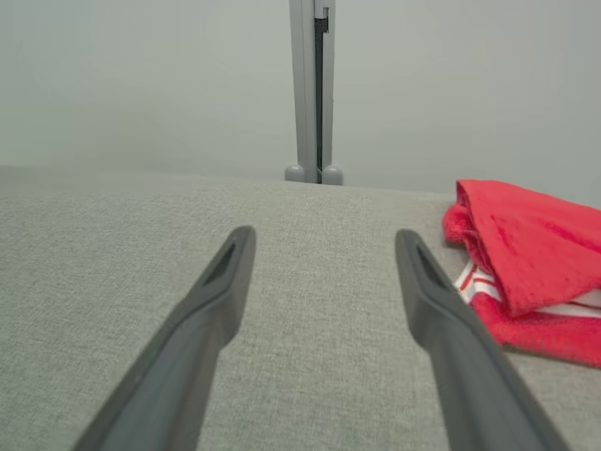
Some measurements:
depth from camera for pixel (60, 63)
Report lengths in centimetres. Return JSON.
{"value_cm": 66.9}
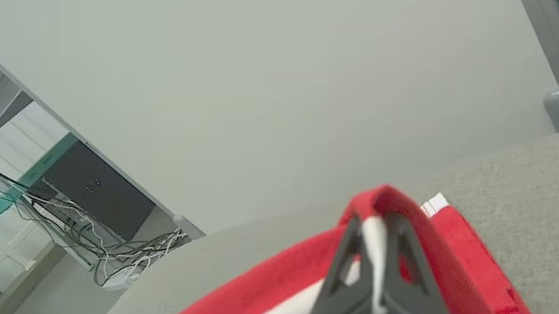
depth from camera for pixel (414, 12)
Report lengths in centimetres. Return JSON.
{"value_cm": 57.1}
